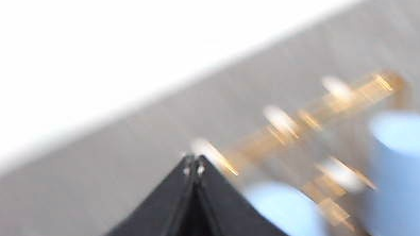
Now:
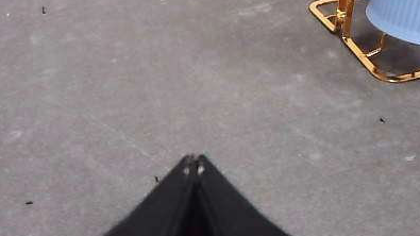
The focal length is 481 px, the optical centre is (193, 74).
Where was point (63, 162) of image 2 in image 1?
out of view
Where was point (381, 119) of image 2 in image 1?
out of view
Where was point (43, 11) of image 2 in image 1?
out of view
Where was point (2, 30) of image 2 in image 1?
out of view
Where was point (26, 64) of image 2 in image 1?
out of view
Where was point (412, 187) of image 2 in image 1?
out of view
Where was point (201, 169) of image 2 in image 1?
on the gripper
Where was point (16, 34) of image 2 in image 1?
out of view
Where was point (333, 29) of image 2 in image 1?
out of view
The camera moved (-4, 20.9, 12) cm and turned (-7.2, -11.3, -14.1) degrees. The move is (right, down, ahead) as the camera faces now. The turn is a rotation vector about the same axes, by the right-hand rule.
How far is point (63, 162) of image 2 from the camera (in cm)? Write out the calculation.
Match in image 1: out of view, so can't triangulate
Depth by eye ≈ 29.7 cm
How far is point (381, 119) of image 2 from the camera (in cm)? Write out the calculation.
Match in image 1: out of view, so can't triangulate
Depth by eye ≈ 30.9 cm
